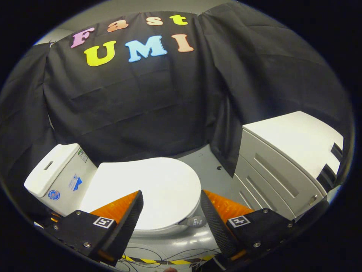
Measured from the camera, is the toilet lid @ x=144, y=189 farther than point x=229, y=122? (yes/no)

No

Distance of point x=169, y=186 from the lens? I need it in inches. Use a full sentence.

The range from the camera to point x=169, y=186 is 14.4 in.

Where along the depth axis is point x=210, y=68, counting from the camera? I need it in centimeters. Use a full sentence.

The z-distance from the camera to point x=210, y=68 is 98.7 cm.

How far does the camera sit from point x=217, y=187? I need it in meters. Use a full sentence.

The estimated depth of point x=217, y=187 from the camera is 0.806 m.

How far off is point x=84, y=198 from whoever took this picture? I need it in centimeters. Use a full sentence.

The estimated depth of point x=84, y=198 from the camera is 30.6 cm.

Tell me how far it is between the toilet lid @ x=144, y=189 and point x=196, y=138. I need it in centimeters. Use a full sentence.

Taking depth into account, the toilet lid @ x=144, y=189 and point x=196, y=138 are 102.9 cm apart.

